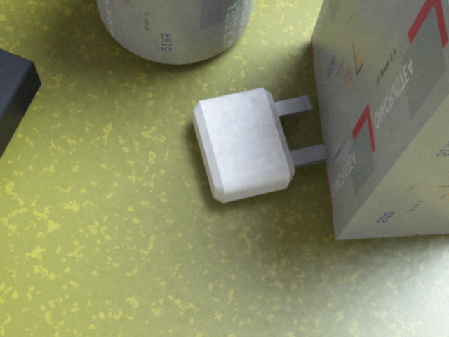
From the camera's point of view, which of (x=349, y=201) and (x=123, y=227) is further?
(x=123, y=227)

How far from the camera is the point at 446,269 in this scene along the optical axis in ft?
1.00

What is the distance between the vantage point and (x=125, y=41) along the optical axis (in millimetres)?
318

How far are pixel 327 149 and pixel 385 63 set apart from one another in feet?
0.29

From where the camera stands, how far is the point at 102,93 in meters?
0.32

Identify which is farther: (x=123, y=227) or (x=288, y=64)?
(x=288, y=64)

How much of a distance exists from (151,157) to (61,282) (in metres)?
0.06

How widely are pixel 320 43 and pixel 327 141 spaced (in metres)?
0.04

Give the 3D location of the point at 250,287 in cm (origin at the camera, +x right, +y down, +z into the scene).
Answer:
(1.0, 4.6, 29.9)

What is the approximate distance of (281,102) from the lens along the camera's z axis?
1.030ft

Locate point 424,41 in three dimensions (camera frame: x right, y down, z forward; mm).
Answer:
(51, -32, 194)

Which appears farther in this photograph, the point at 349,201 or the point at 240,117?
the point at 240,117

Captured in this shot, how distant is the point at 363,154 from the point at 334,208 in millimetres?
51

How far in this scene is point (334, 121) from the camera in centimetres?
29.8

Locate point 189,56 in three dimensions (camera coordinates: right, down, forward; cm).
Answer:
(-1.5, -4.6, 31.8)

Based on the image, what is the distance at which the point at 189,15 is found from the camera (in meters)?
0.29

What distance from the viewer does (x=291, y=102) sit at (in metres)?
0.31

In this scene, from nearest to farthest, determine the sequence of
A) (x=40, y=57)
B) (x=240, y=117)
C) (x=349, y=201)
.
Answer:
1. (x=349, y=201)
2. (x=240, y=117)
3. (x=40, y=57)

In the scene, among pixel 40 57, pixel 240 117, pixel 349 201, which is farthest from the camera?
pixel 40 57

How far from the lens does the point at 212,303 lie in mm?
296

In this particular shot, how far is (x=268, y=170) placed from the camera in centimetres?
29.6

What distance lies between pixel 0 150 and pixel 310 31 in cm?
14.2

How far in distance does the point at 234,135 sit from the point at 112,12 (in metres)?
0.07
